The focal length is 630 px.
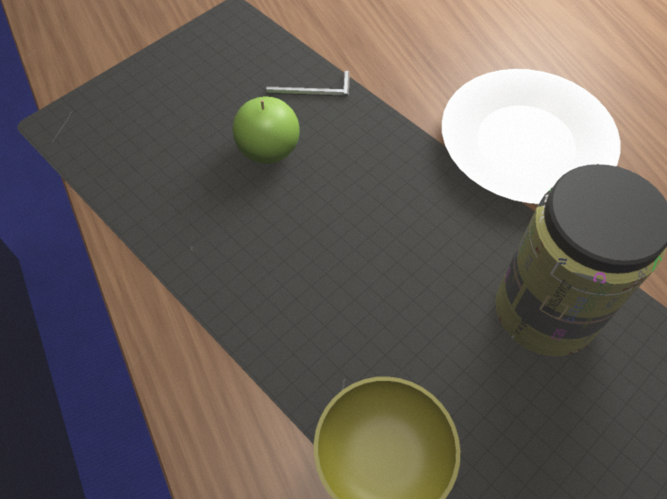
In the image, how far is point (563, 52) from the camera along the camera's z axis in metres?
0.688

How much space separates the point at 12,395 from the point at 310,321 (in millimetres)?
754

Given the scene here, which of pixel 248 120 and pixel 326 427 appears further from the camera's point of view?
pixel 248 120

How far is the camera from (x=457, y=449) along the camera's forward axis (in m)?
0.443

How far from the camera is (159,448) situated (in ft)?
1.549

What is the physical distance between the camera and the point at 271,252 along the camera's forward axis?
22.01 inches

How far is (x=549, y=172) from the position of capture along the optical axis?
0.599 meters

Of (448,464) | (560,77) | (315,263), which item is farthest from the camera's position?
(560,77)

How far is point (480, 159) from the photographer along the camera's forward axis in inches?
23.73

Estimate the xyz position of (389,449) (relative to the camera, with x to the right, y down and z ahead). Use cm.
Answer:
(4.1, 14.8, 46.7)

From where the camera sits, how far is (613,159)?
58.9 centimetres

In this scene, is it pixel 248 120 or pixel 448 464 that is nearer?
pixel 448 464

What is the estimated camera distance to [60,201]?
5.104ft

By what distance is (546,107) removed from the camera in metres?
0.639

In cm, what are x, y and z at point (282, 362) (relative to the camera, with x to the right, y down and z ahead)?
(-4.1, 9.1, 50.6)

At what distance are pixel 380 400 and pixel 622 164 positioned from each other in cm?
33.8

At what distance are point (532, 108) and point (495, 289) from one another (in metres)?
0.212

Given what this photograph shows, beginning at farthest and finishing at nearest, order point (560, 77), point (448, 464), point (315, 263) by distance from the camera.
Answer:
point (560, 77) → point (315, 263) → point (448, 464)

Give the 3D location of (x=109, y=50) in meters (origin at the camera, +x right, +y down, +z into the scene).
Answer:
(-0.243, -0.217, 0.692)

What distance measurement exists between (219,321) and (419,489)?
0.205 metres

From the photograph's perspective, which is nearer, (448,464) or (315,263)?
(448,464)

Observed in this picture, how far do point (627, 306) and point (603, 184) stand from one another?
0.166 meters

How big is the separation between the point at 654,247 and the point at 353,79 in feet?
1.234
